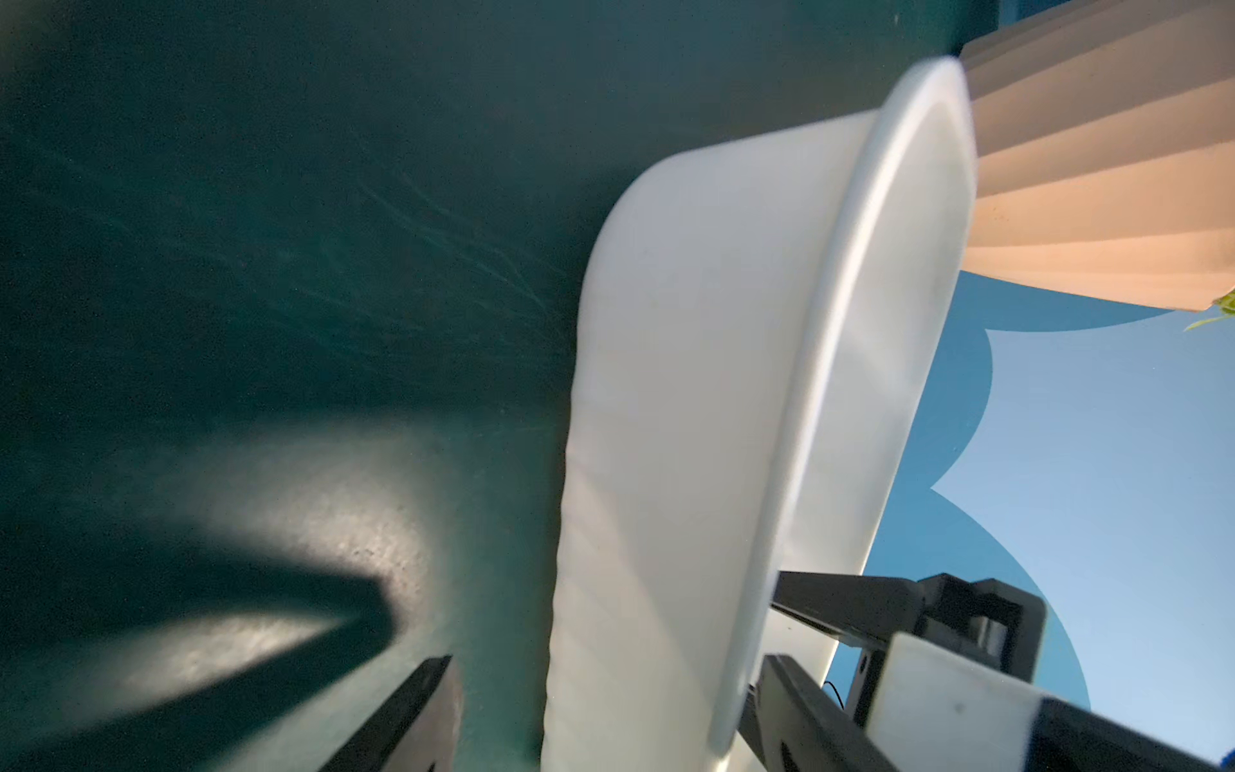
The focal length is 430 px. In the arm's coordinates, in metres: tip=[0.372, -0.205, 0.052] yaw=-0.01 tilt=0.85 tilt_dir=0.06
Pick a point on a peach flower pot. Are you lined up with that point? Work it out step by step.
Peach flower pot: at (1101, 168)
Spot straight below the gripper: (610, 651)
Error right in the picture ~ 0.352 m
Error up in the picture ~ 0.101 m
Picture right, in the arm's axes = (cos(yaw), sin(yaw)) = (cos(-0.01), sin(-0.01)) = (1.000, -0.010)
Picture up, in the arm's axes = (-sin(yaw), cos(yaw)) = (0.010, 1.000)
Move = error right * picture right + error up * picture up = 0.352 * (1.000, -0.010) + 0.101 * (0.010, 1.000) = (0.353, 0.097) m
Target = tip + move = (0.372, -0.205) + (0.353, 0.097) = (0.725, -0.108) m
Length of the move = sqrt(0.353**2 + 0.097**2) = 0.366 m
Lined up (within 0.02 m)? 0.366 >= 0.02, so no
